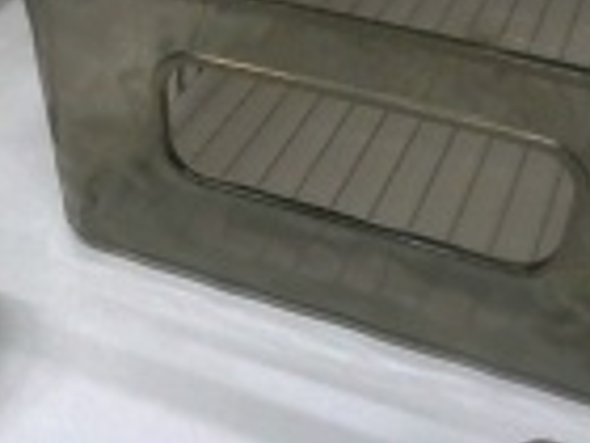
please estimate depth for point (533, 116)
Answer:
15.4 cm
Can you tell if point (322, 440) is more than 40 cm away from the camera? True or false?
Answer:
False
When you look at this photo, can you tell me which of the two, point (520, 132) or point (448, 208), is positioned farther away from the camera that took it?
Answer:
Point (448, 208)
